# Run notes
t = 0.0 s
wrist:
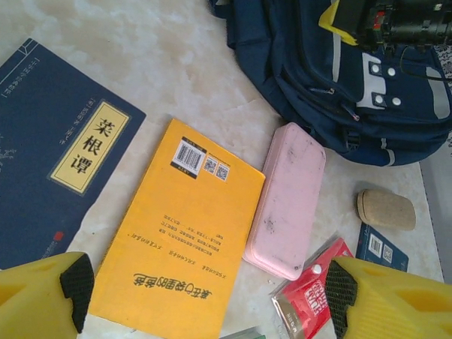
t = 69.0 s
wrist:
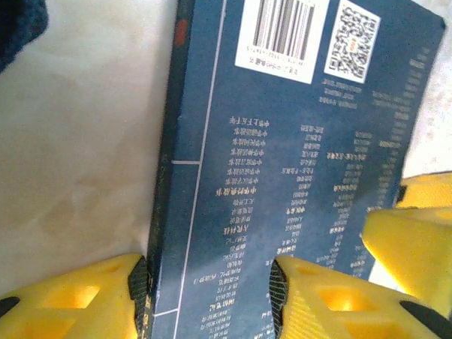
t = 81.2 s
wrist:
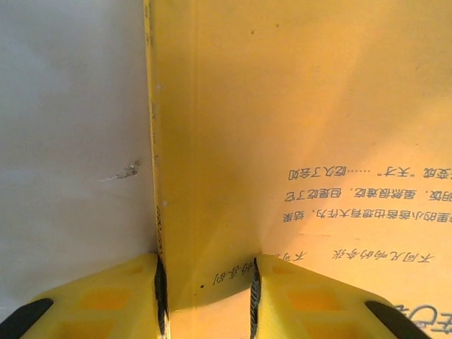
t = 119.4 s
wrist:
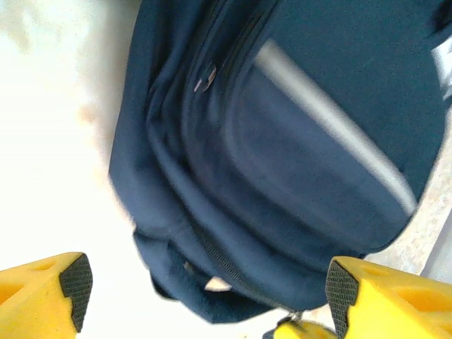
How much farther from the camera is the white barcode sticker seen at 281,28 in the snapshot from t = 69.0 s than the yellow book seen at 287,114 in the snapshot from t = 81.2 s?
2.0 cm.
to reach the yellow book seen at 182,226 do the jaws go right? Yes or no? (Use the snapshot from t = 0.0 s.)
No.
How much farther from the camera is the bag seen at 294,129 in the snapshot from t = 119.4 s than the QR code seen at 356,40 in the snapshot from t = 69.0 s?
7.5 cm.
